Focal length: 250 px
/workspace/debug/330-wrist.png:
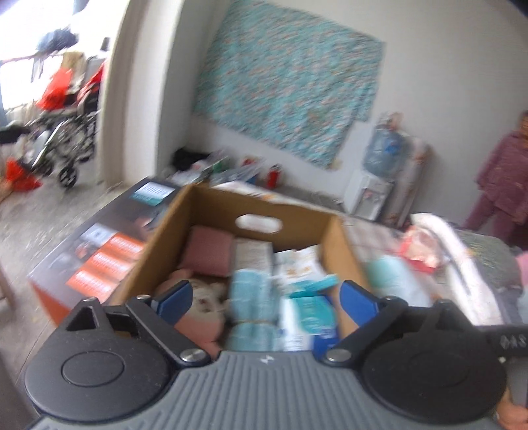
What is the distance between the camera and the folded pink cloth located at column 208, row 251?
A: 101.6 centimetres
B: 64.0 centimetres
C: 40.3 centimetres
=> C: 40.3 centimetres
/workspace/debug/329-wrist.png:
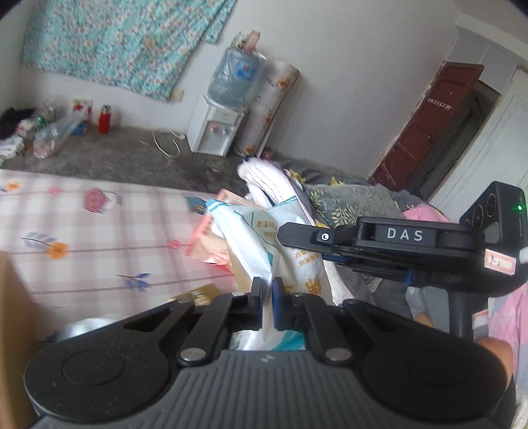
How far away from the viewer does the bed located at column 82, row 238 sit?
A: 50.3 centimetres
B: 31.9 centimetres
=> B: 31.9 centimetres
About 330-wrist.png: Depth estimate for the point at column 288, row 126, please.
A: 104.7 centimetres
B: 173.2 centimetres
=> B: 173.2 centimetres
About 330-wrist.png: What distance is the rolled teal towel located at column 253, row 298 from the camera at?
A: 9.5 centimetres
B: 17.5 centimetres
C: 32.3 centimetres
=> C: 32.3 centimetres
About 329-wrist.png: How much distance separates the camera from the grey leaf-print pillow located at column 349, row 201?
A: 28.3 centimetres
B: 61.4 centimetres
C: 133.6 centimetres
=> B: 61.4 centimetres
